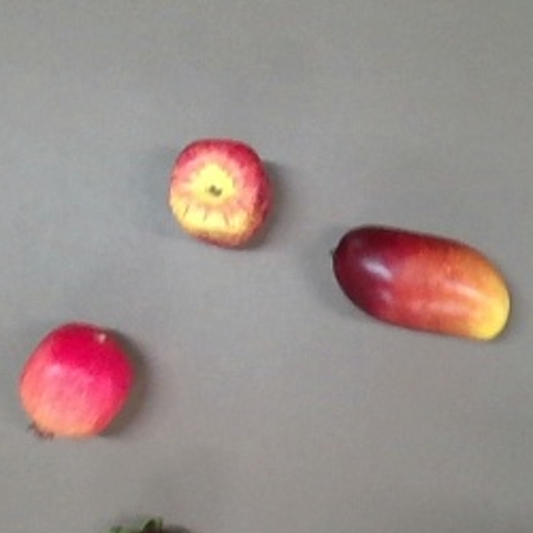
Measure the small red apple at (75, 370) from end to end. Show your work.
True size ≈ 7.8 cm
Endpoints: (75, 322), (75, 435)
Size in the image = 435 - 322 = 113 px
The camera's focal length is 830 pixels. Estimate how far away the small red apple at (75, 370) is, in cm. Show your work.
Distance = focal length * true size / size in the image = 830 * 7.8 / 113 = 57.3 cm
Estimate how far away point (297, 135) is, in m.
0.59
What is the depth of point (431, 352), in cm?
58.8
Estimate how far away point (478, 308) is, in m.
0.54
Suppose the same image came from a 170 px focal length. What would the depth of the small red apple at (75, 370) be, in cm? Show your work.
Distance = focal length * true size / size in the image = 170 * 7.8 / 113 = 11.7 cm
